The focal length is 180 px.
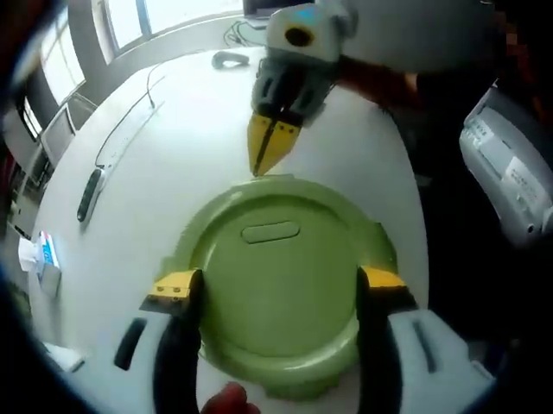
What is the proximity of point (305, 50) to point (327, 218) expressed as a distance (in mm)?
158

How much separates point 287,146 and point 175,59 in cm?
93.9

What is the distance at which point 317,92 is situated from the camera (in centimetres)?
15.9

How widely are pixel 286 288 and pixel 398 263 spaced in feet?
0.54

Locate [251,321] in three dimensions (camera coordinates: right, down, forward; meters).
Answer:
(-0.021, 0.084, 0.105)

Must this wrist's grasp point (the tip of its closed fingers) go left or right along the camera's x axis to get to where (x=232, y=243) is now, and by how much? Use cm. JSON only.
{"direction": "left", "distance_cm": 3.5}

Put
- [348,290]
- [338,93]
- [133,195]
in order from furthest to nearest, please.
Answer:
[338,93], [133,195], [348,290]

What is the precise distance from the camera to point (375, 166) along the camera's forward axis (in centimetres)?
26.2

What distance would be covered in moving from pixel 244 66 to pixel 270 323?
61.1cm

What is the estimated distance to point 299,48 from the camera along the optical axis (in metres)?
0.13

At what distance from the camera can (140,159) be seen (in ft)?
0.87

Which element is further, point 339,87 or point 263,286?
point 339,87

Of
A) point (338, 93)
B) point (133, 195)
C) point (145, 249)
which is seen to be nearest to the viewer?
point (145, 249)

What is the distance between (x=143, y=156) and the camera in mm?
270

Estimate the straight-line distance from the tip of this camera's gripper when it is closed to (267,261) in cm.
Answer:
1.0

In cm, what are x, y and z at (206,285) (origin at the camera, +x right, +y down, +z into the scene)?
(-5.5, 6.3, 11.5)

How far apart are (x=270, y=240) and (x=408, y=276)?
0.19 metres

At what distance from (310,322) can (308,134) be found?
0.875ft

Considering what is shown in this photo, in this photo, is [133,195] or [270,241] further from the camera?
[133,195]

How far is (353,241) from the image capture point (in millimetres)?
132

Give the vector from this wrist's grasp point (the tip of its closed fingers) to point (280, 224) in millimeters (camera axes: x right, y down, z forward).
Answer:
(1, -31, 17)

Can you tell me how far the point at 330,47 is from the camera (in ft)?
0.40

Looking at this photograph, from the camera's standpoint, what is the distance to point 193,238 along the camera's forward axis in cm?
12.7

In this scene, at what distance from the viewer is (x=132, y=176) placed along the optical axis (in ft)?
0.81

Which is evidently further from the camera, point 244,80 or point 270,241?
point 244,80

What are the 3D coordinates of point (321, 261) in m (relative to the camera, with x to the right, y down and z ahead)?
(0.029, 0.045, 0.127)

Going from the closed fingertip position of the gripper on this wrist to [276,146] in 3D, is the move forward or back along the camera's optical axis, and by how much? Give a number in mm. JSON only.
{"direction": "forward", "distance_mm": 41}
